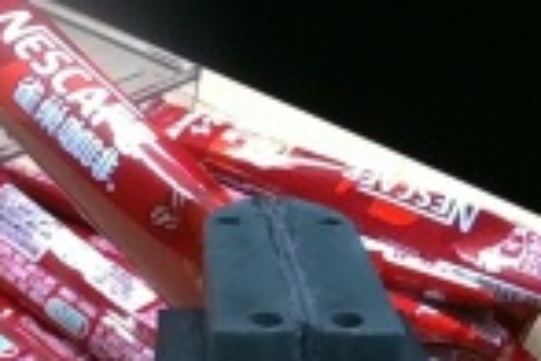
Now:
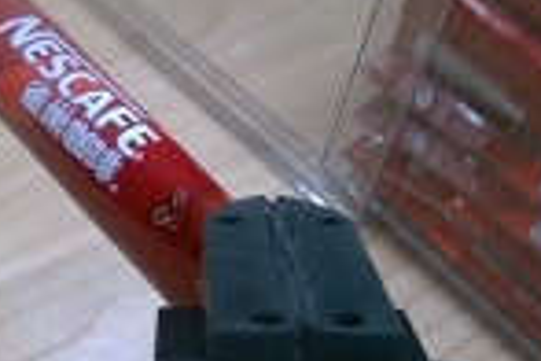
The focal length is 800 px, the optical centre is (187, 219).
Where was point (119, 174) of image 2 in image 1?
moved
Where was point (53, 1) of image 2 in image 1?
out of view
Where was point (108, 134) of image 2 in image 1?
moved
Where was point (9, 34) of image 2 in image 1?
moved
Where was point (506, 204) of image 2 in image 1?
out of view
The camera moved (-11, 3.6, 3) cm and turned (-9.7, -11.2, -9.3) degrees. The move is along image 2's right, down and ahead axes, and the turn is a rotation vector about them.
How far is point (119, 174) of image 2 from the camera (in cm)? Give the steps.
Same point in image 1: it moved, so can't triangulate
Estimated depth: about 11.5 cm
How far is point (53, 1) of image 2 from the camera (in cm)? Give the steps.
Same point in image 1: out of view, so can't triangulate
Estimated depth: about 28.5 cm
